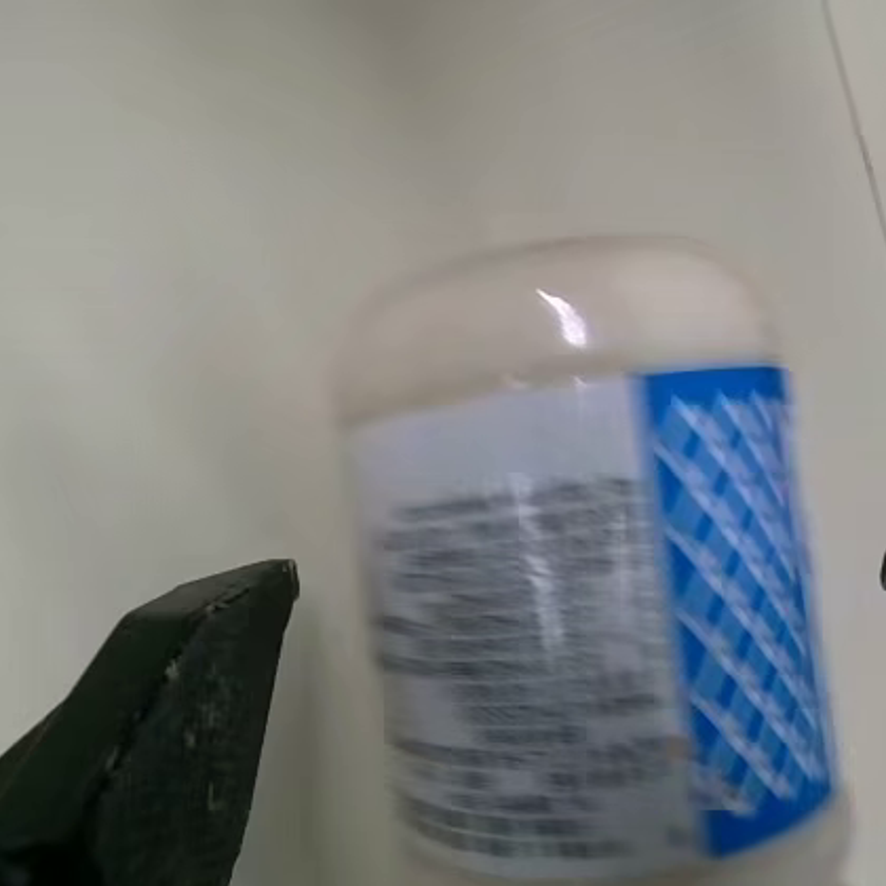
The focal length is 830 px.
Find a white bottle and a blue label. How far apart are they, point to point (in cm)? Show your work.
White bottle: at (568, 420), depth: about 7.5 cm
Blue label: at (726, 522), depth: about 7.9 cm
Offset across the image: about 1.8 cm
Depth offset = 7.9 - 7.5 = 0.4 cm
Straight-line distance = sqrt(offset across the image^2 + depth offset^2) = sqrt(1.8^2 + 0.4^2) = 1.8 cm
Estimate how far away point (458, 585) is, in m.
0.078
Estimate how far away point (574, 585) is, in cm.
7.5
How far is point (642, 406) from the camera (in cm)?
7.5
